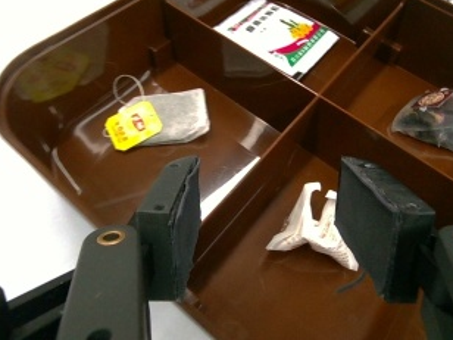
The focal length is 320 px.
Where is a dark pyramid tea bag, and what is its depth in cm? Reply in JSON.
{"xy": [447, 119], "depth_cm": 21.1}
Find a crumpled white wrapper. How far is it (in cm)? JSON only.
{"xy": [312, 225], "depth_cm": 15.8}
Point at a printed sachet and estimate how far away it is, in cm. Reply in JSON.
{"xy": [277, 34], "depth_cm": 25.9}
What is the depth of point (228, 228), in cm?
17.9
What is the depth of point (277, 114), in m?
0.210
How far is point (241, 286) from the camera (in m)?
0.170
